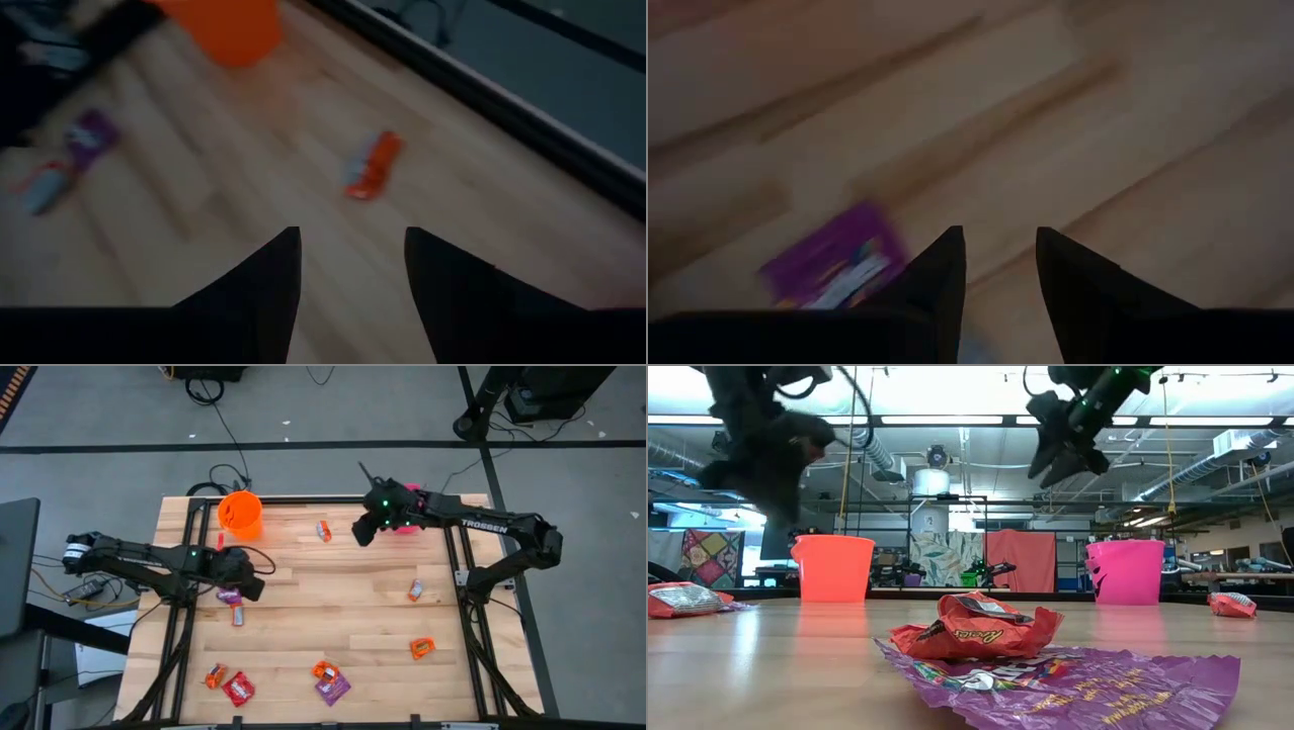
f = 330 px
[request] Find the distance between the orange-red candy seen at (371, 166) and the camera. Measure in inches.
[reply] about 12.7 inches
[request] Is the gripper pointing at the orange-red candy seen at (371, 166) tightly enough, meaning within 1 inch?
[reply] no
